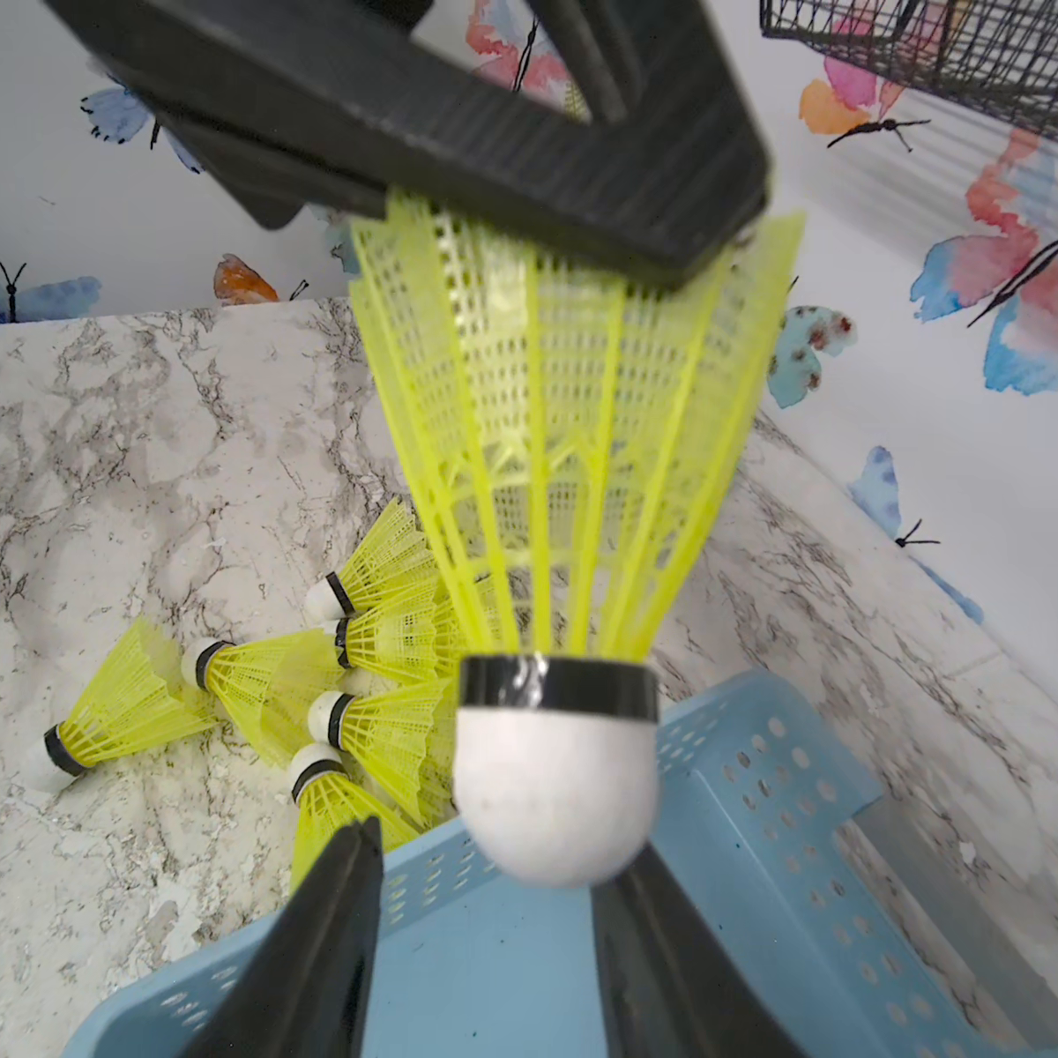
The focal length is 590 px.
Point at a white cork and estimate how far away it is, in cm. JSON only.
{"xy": [555, 788], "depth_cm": 6.6}
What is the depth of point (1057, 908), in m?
0.306
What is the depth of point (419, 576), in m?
0.333
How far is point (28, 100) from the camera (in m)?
0.472
